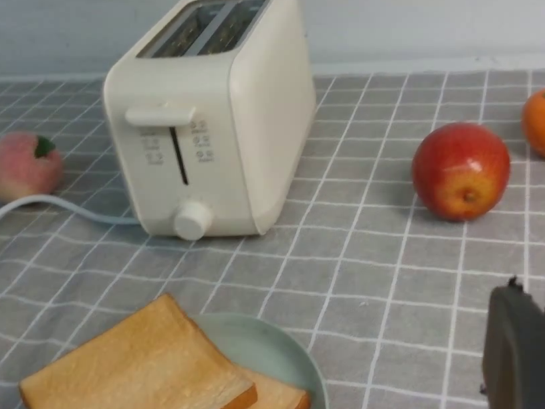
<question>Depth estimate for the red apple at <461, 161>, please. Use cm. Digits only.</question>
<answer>48.9</answer>
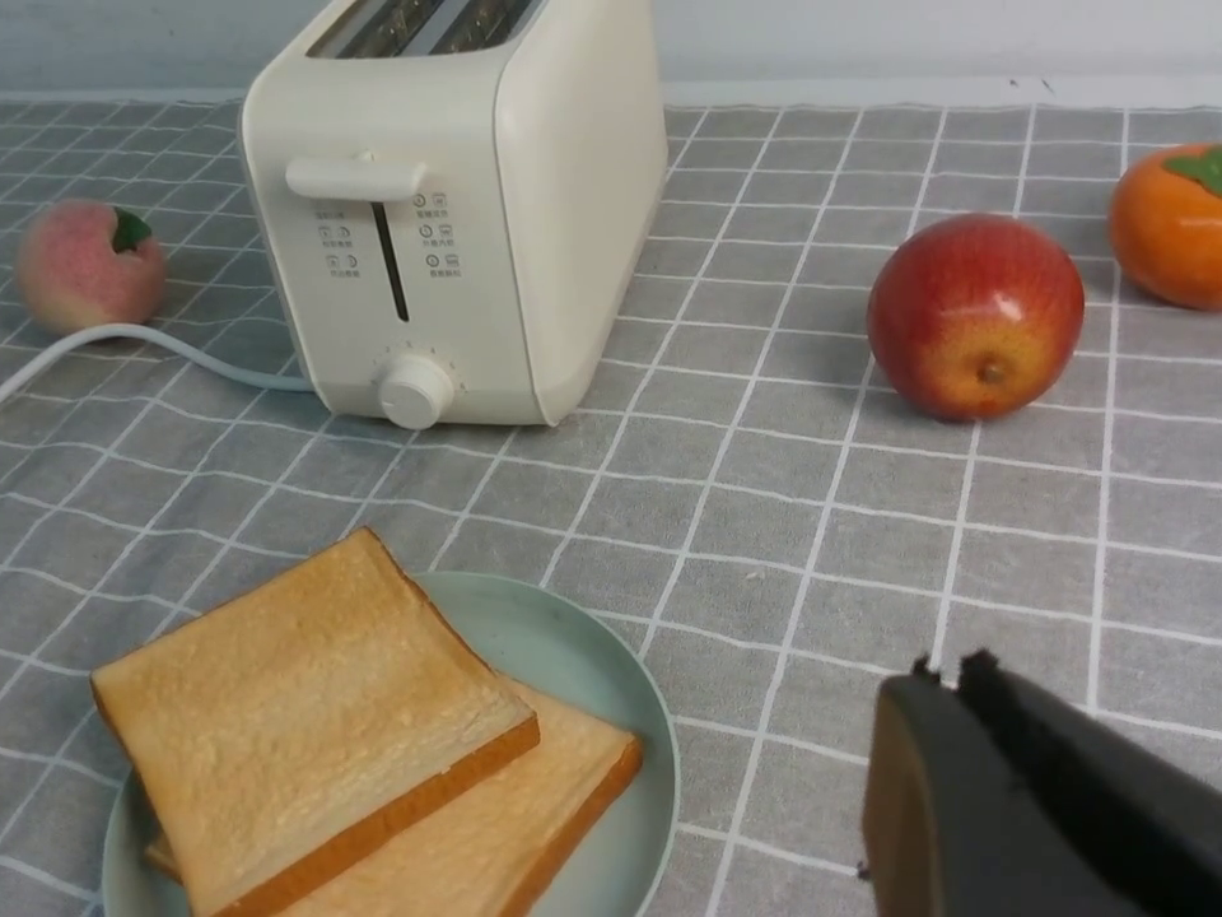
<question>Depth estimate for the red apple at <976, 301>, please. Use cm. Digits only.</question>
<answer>44.2</answer>
